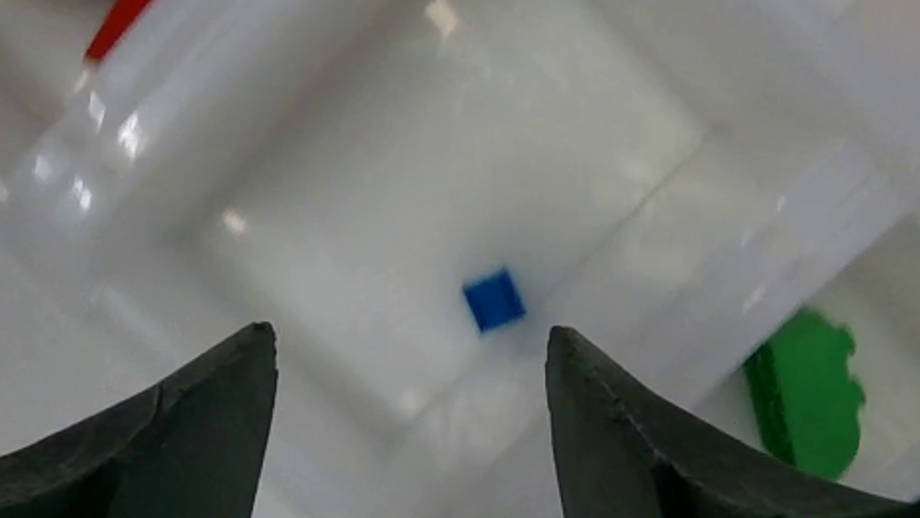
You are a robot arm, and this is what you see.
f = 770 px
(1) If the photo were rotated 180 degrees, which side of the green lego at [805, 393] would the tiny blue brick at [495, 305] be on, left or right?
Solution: right
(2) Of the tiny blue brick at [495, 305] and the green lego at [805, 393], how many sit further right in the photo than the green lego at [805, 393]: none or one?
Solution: none
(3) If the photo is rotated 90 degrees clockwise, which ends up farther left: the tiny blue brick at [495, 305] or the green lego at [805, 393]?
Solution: the green lego
